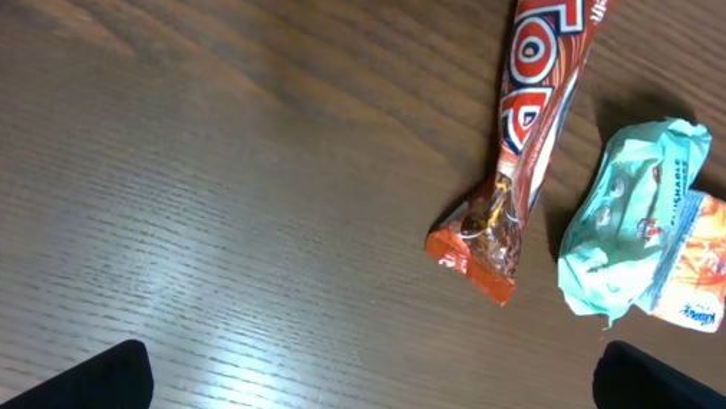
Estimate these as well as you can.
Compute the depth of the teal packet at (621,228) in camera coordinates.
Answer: Roughly 246 millimetres
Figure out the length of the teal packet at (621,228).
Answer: Roughly 114 millimetres
